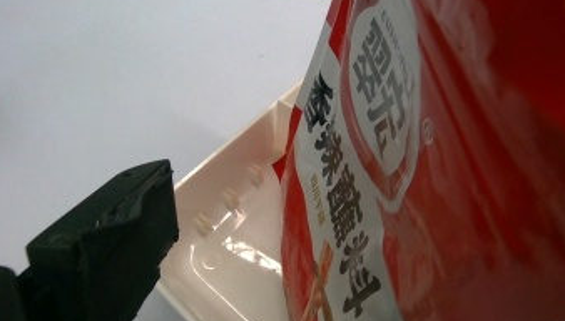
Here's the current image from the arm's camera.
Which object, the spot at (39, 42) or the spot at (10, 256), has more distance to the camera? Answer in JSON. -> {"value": "spot at (39, 42)"}
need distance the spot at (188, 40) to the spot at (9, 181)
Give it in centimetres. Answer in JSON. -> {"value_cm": 19.7}
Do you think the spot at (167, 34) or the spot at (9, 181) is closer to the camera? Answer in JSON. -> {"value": "spot at (9, 181)"}
